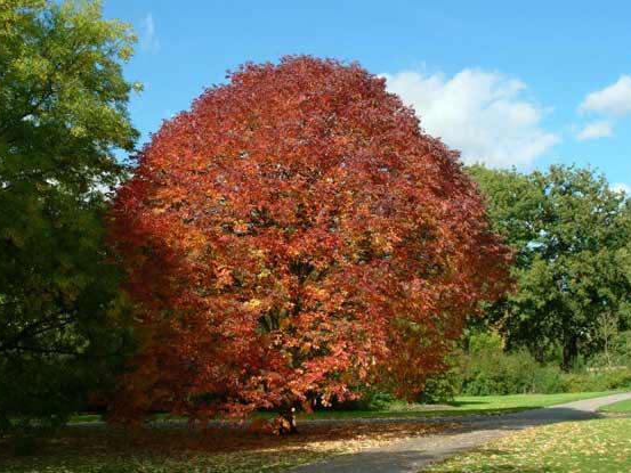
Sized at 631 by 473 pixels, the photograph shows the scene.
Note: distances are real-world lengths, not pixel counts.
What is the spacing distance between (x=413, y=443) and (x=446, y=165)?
28.3 feet

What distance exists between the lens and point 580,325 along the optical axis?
55419mm

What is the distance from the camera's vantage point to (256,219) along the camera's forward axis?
59.5 ft

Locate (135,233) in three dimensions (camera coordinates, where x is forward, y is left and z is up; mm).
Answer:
(16817, 4338, 83)

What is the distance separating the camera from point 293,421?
20.2 m

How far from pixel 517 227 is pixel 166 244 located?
4187 cm

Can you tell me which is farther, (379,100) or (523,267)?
(523,267)

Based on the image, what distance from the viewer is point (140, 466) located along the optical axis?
1436 cm

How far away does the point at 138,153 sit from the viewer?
19.4 metres

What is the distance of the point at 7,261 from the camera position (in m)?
16.0

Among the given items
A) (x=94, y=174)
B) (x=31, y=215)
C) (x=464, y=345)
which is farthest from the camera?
(x=464, y=345)

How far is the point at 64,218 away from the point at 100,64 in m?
8.40

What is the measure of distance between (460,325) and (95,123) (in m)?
12.1

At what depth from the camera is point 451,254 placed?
61.2ft

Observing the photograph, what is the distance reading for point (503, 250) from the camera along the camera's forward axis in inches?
856

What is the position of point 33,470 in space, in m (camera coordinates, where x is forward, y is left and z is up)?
(14.26, 5.76, -4.78)

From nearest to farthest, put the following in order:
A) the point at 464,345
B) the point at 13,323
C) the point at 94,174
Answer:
the point at 13,323, the point at 94,174, the point at 464,345

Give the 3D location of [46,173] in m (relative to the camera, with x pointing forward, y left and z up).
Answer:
(18.40, 7.10, 1.66)

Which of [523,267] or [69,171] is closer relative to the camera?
[69,171]

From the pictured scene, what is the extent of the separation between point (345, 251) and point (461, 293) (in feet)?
13.0

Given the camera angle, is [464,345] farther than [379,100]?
Yes

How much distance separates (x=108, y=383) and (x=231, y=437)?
4.54 meters

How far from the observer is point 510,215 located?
178ft
